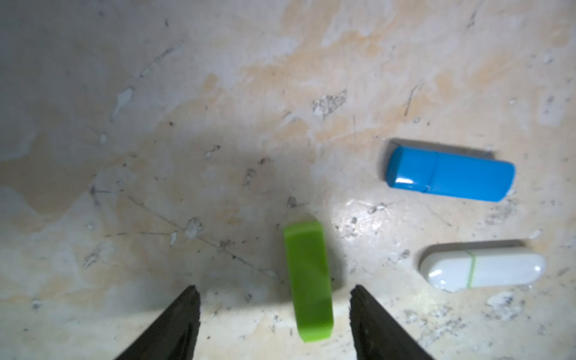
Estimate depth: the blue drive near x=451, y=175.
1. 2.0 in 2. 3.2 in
2. 3.2 in

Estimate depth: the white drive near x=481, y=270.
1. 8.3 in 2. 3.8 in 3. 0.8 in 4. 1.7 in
2. 3.8 in

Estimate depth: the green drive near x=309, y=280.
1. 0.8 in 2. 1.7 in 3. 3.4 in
3. 3.4 in

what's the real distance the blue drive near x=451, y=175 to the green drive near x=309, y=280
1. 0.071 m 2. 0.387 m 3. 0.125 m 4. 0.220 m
1. 0.071 m

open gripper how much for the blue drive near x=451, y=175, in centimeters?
1.6 cm

